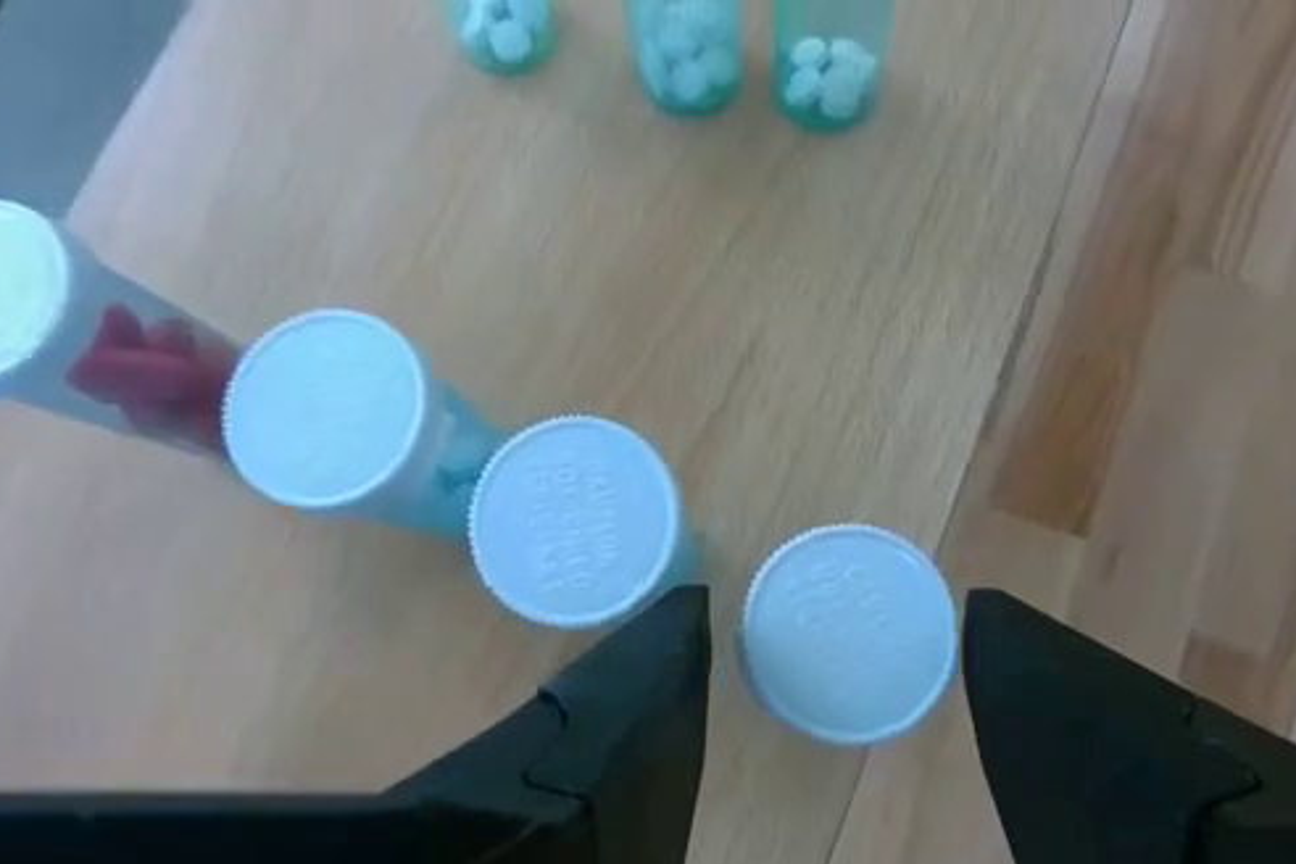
For the cap seen at (849, 633), is its width over 5 centimeters? Return a boolean.
False
Of the two, the bottle seen at (825, 104) and the cap seen at (849, 633), which one is farther back? Use a full sentence.
Out of the bottle seen at (825, 104) and the cap seen at (849, 633), the one further from the camera is the bottle.
